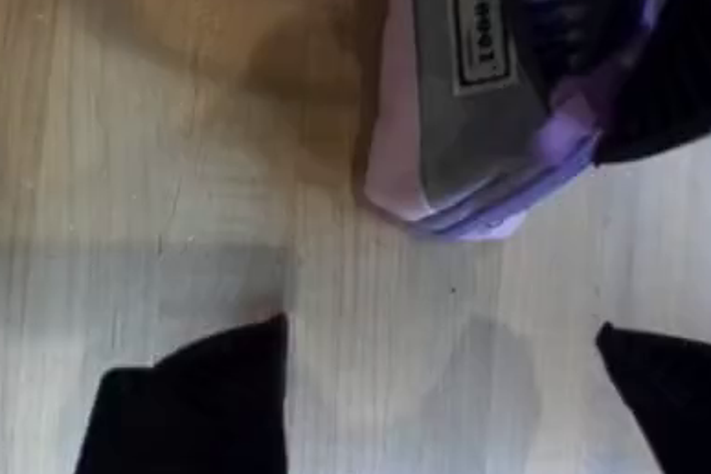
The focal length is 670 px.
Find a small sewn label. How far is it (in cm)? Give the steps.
Location: (484, 65)
Edge pixels: (452, 33), (507, 29)
Size in pixels = sqrt((507 - 452)**2 + (33 - 29)**2) = 55 px
True size ~ 1.8 cm
Distance from the camera = focal length * true size / size in pixels = 670 * 1.8 / 55 = 21.9 cm
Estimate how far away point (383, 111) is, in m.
0.245
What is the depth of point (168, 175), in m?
0.248
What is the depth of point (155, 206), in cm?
24.7
